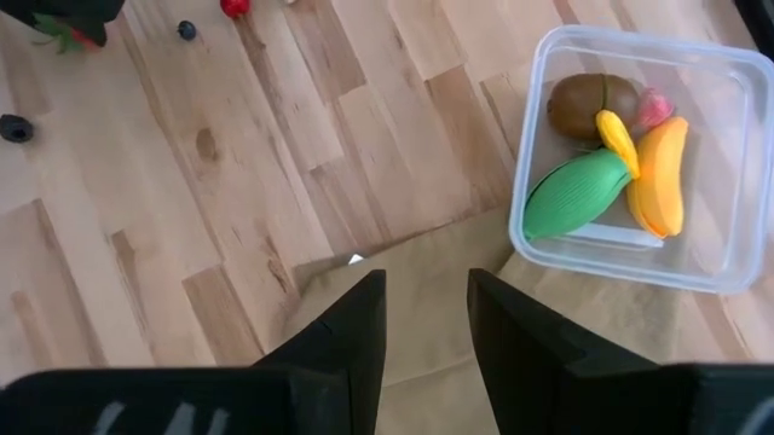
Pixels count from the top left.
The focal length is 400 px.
Q1. If the frame were rotated by two half-turns, where would the tiny dark ball at (17, 131) sit relative to the brown kiwi-like ball at (587, 92), right or left?
A1. left

Q2. Which way should a wrist camera swing, right or left, to re-center its view from the brown kiwi-like ball at (587, 92) to the tiny dark ball at (17, 131)?
A2. left

